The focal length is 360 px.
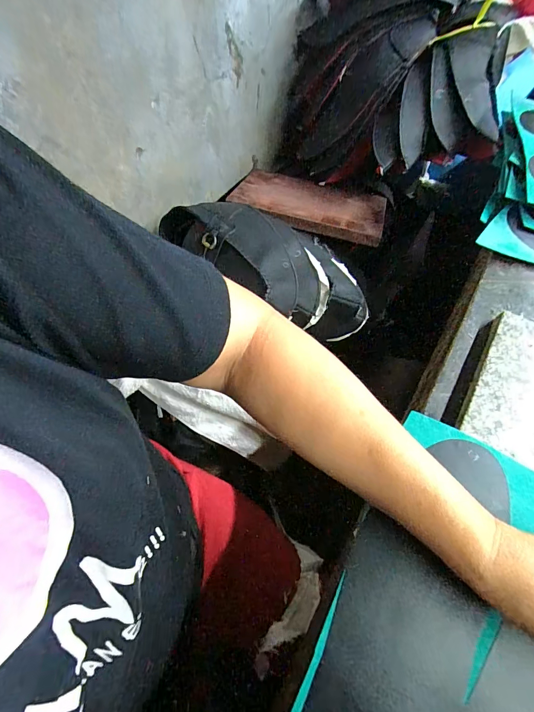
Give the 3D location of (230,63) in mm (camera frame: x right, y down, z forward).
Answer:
(-59, -476, 583)

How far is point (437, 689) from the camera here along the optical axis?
22.3 centimetres

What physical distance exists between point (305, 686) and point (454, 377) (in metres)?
0.289

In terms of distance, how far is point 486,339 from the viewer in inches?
14.95

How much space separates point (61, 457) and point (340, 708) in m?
0.232

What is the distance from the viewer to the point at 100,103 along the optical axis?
1.438 ft

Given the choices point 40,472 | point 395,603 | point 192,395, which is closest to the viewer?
point 40,472

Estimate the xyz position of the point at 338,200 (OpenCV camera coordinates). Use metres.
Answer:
(0.142, -0.307, 0.706)

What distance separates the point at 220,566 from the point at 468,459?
1.089ft

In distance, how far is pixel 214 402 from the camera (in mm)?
468

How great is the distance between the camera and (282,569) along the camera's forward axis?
475mm

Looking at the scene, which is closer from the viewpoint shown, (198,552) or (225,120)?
(198,552)

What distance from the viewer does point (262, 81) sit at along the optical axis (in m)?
0.667

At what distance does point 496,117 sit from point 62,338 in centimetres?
69.4

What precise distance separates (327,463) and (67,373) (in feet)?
0.581

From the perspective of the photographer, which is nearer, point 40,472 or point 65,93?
point 40,472

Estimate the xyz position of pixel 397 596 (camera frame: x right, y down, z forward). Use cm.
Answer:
(9.2, 16.9, 25.1)

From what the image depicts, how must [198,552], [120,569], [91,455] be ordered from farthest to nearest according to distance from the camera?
[198,552] > [120,569] > [91,455]

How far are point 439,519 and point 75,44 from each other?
553 mm

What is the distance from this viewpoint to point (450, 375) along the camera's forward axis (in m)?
0.368

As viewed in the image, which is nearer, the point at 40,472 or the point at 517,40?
the point at 40,472

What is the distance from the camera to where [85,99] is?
422mm

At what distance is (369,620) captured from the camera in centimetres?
24.7
